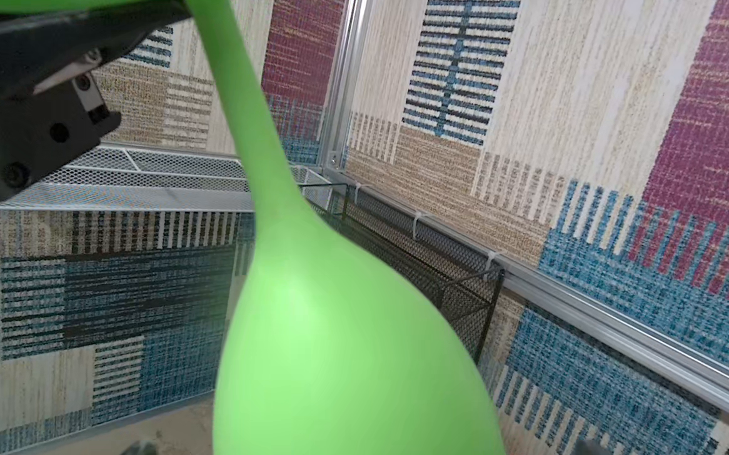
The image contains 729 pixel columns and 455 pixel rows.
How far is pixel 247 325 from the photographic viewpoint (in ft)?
0.30

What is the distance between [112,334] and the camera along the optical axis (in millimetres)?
663

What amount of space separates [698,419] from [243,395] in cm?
51.9

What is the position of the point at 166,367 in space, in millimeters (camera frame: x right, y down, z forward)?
(-351, 232, 748)

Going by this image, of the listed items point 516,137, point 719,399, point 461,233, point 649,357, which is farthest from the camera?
point 461,233

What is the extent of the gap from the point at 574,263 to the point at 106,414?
2.467ft

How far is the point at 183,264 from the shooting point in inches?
27.63

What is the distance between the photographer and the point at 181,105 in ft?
2.02

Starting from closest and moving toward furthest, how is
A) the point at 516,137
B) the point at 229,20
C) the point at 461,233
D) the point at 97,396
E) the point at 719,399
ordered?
the point at 229,20, the point at 719,399, the point at 516,137, the point at 461,233, the point at 97,396

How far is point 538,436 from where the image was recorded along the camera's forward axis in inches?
21.72

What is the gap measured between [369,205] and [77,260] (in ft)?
1.42

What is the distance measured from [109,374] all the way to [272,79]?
521mm

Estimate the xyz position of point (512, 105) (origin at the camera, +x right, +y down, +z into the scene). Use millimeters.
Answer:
(191, -146, 546)

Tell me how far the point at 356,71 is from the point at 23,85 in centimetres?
69.3

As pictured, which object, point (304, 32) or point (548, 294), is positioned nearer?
point (548, 294)

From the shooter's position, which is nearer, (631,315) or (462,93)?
(631,315)

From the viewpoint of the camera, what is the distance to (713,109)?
0.40m

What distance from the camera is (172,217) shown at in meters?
0.67

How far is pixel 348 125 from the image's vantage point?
2.575ft

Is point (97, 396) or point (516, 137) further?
point (97, 396)

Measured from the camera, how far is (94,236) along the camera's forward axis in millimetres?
601

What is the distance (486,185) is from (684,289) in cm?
24.7

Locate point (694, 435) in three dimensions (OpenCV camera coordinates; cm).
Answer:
(33.7, 20.0, 43.1)
